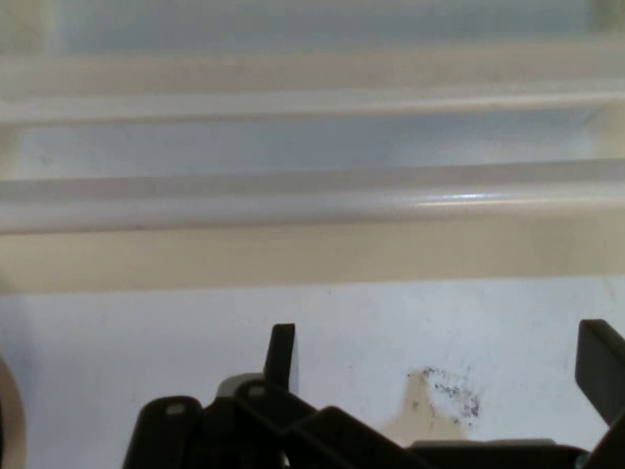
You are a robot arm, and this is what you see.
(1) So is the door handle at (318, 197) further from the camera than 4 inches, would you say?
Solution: Yes
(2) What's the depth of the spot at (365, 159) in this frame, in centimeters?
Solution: Around 36.9 centimeters.
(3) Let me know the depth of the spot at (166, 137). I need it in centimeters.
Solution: Somewhere near 37.8 centimeters.
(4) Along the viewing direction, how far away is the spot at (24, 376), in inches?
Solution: I'd say 13.5 inches.
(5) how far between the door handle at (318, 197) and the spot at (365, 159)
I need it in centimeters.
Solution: Around 13.7 centimeters.
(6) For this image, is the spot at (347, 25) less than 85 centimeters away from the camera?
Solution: Yes
